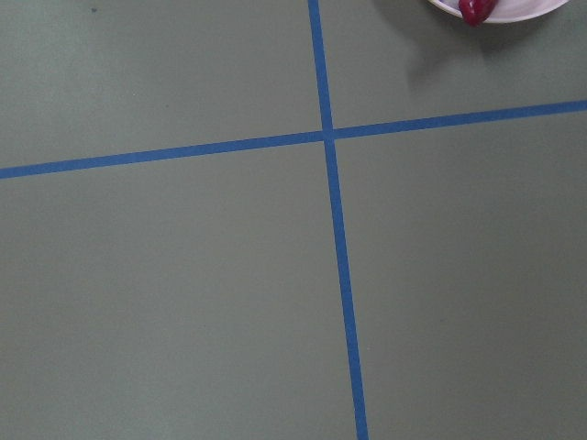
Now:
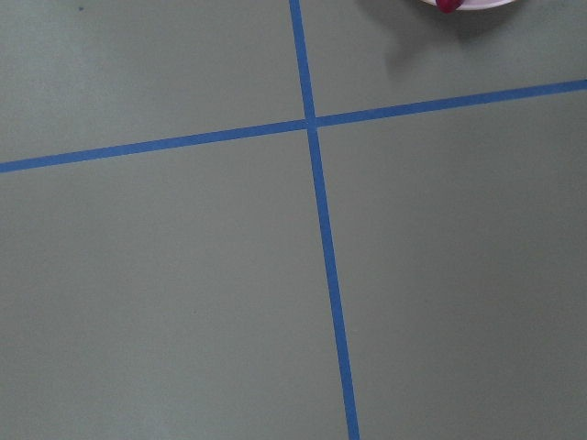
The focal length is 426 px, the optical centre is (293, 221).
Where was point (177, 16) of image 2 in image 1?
[193, 21]
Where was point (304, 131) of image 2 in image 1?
[321, 143]
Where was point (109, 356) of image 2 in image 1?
[116, 368]
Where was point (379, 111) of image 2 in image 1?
[398, 124]
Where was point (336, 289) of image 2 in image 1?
[350, 306]
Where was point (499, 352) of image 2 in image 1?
[515, 374]
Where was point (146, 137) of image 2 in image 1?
[158, 145]
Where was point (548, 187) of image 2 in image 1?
[570, 207]
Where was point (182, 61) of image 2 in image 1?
[198, 68]
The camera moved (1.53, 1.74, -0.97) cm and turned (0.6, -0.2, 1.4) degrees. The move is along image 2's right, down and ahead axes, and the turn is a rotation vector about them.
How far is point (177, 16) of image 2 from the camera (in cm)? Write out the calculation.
Same point in image 1: (193, 21)
Lens distortion: small
With the camera's turn undone = (193, 21) rotated by (-0.6, 0.2, -1.4) degrees = (190, 29)
Parallax in x = 190 - 177 = 13 px
Pixels from centre = 190 - 293 = -103 px
Depth = (focal length × move right - pixels from centre × move ahead) / parallax = (426 × 1.53 - (-103) × (-0.97)) / 13 = (651.78 - 99.91) / 13 = 551.87 / 13 = 42.5 cm
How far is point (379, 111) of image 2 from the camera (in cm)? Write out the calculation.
Same point in image 1: (398, 124)
Lens distortion: small
With the camera's turn undone = (398, 124) rotated by (-0.6, 0.2, -1.4) degrees = (397, 126)
Parallax in x = 397 - 379 = 18 px
Pixels from centre = 397 - 293 = 104 px
Depth = (focal length × move right - pixels from centre × move ahead) / parallax = (426 × 1.53 - 104 × (-0.97)) / 18 = (651.78 - (-100.88)) / 18 = 752.66 / 18 = 41.8 cm
